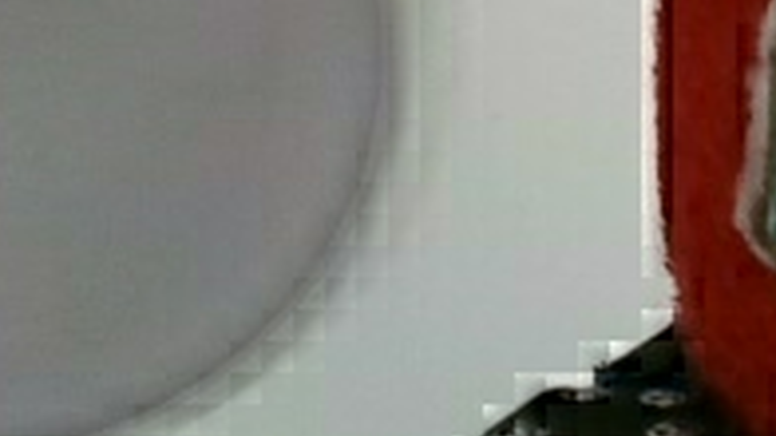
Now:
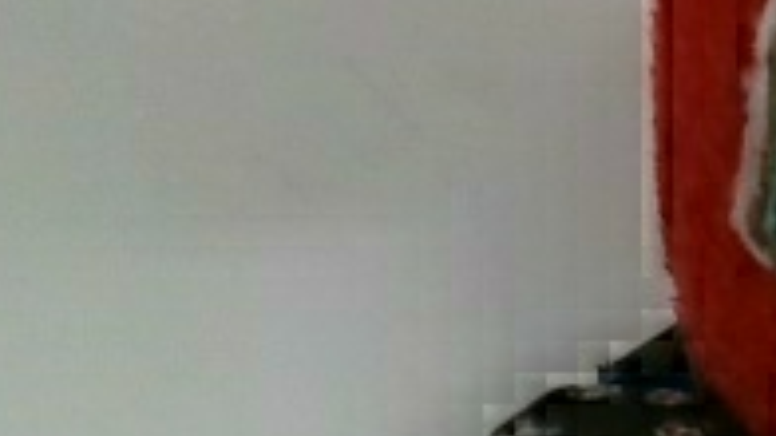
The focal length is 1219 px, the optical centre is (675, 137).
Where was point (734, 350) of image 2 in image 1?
on the gripper
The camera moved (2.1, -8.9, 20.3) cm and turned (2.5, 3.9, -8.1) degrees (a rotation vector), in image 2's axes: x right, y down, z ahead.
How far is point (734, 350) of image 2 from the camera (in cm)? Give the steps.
Same point in image 1: it moves with the camera, so can't triangulate
Estimated depth ≈ 11.2 cm
